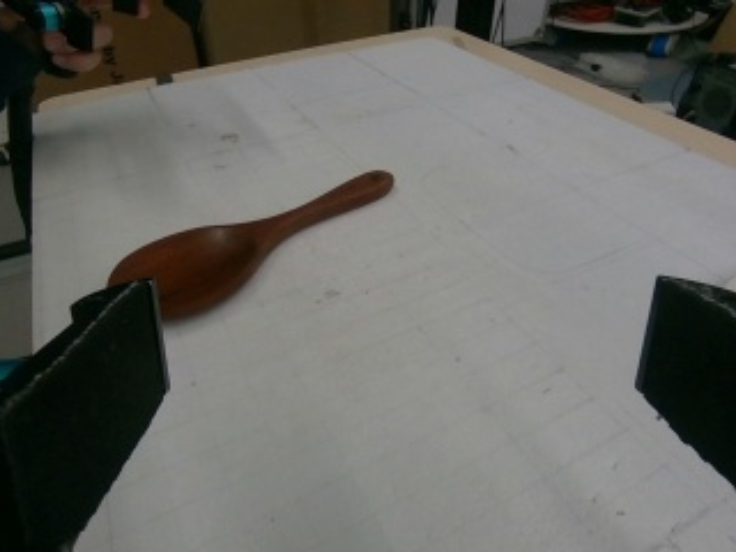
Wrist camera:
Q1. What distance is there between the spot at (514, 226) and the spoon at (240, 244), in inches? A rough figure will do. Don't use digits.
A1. Seven inches

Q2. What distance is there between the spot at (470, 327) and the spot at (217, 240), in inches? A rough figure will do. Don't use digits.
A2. Seven inches

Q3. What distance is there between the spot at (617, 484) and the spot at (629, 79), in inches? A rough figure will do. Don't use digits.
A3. Ninety-five inches

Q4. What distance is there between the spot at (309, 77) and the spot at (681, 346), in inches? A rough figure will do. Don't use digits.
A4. Twenty-two inches

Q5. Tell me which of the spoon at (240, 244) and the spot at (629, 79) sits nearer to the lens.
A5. The spoon at (240, 244)

